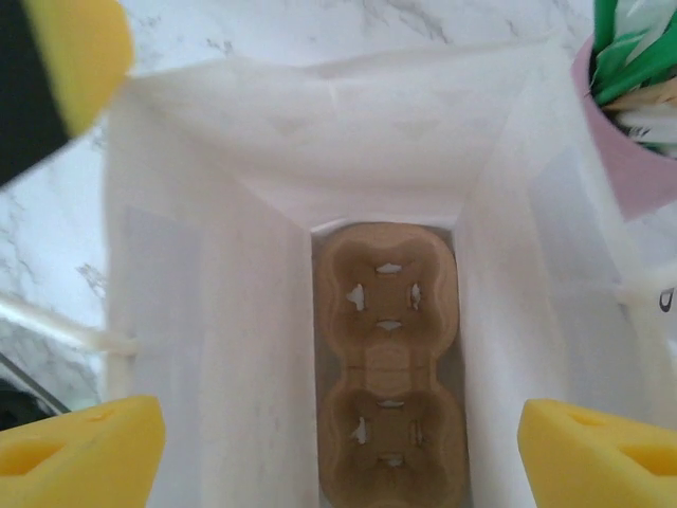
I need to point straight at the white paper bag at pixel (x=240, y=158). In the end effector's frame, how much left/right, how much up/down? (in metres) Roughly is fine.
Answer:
To center the white paper bag at pixel (x=240, y=158) on the tool axis, the gripper moves 0.04 m to the left and 0.03 m up.
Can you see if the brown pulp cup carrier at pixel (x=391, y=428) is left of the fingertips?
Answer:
No
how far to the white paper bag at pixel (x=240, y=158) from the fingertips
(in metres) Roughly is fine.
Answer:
The fingertips are 0.12 m from the white paper bag at pixel (x=240, y=158).
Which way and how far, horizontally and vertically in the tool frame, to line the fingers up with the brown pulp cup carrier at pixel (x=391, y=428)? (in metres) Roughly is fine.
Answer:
To line the gripper up with the brown pulp cup carrier at pixel (x=391, y=428) in its own frame, it should move 0.04 m to the right and 0.19 m down.
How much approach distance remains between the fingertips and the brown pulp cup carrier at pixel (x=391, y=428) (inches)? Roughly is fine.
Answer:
About 7 in along the axis.
